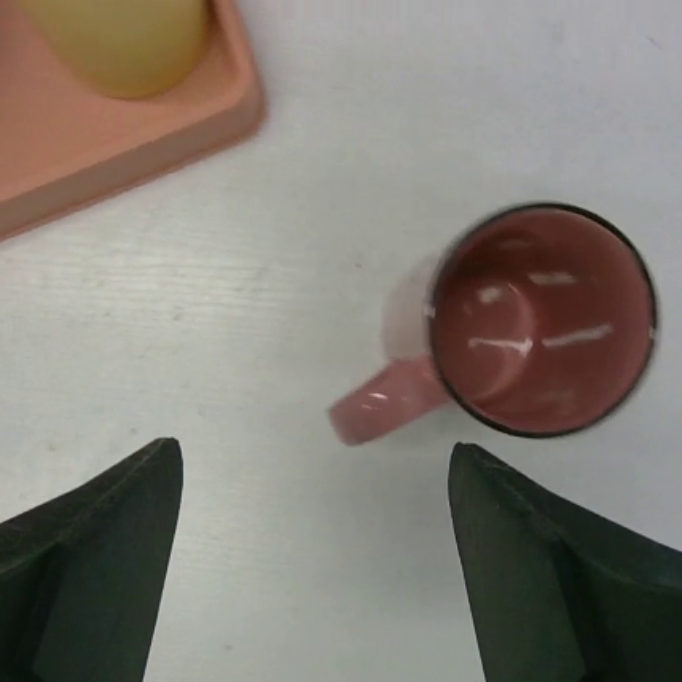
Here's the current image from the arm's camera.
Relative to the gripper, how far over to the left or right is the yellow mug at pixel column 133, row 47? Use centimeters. 8.2 cm left.
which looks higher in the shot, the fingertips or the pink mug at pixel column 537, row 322 In the shot, the pink mug at pixel column 537, row 322 appears higher than the fingertips.
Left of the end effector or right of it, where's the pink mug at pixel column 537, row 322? Easy: right.
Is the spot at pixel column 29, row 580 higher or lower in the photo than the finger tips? In the photo, the spot at pixel column 29, row 580 appears lower than the finger tips.
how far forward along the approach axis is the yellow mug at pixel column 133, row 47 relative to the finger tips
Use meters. 0.206 m along the approach axis.
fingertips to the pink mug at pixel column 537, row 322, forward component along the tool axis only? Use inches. About 5.9 in.
